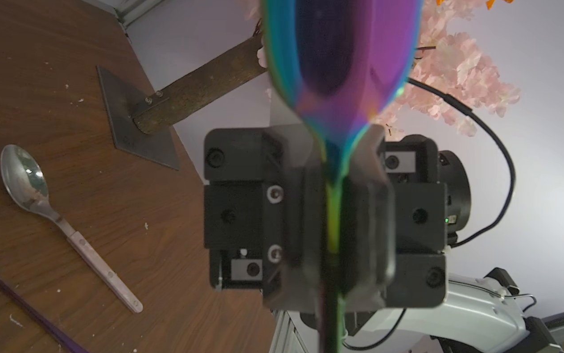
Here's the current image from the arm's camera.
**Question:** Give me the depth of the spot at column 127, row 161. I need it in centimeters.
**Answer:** 49.6 centimeters from the camera.

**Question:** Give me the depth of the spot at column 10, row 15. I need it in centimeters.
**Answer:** 44.5 centimeters from the camera.

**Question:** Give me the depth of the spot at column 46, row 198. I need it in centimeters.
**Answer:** 33.3 centimeters from the camera.

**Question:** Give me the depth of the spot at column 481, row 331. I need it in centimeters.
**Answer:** 30.5 centimeters from the camera.

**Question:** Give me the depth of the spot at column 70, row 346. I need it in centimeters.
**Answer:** 29.8 centimeters from the camera.

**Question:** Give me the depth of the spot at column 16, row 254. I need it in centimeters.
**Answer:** 30.4 centimeters from the camera.

